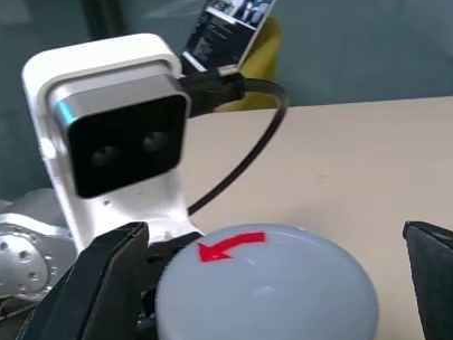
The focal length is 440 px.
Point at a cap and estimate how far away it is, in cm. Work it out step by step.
Pixel: (264, 307)
Edges: (158, 323), (377, 323)
Size in the image = 377 − 158 = 219 px
Physical size ≈ 4.8 cm
Depth = focal length × physical size ÷ size in the image = 440 × 4.8 ÷ 219 = 9.6 cm
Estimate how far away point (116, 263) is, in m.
0.100
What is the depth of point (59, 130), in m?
0.146
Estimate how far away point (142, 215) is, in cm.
19.2
